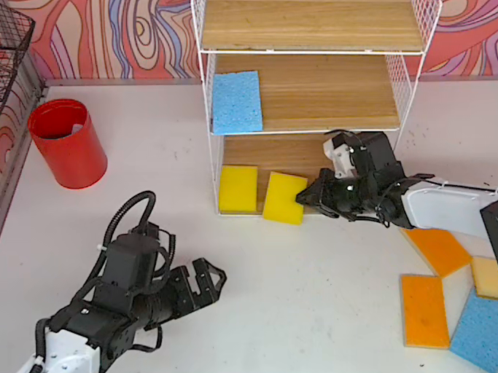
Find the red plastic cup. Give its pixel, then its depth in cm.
(66, 138), 94.0 cm
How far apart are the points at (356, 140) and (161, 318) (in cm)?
38.4
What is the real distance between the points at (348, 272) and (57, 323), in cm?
51.1
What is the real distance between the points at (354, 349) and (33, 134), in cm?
66.0
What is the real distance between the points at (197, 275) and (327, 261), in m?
0.267
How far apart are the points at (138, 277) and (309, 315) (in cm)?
34.1
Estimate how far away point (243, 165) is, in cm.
104.6
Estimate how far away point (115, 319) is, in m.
0.614
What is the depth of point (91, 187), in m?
1.046
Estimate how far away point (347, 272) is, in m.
0.939
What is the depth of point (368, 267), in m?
0.943
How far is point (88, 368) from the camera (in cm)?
56.3
